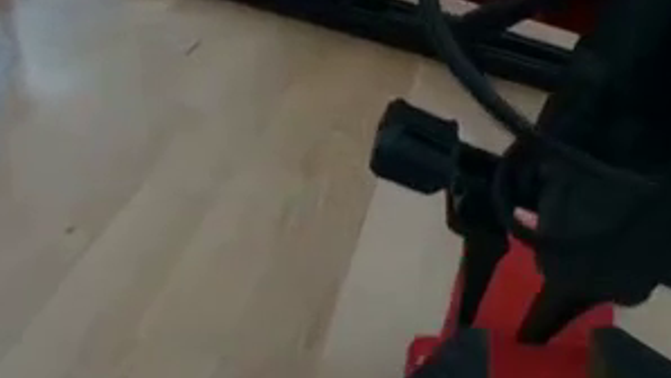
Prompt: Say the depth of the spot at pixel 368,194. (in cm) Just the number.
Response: 49.3

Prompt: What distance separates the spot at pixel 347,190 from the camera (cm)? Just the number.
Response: 49.2

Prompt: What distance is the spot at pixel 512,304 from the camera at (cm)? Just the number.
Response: 37.8

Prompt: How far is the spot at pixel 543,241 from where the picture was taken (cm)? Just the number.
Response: 27.1

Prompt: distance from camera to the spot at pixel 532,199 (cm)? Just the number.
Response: 29.8

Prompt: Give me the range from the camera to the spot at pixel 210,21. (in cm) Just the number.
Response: 66.7

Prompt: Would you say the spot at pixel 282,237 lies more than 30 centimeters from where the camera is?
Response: yes

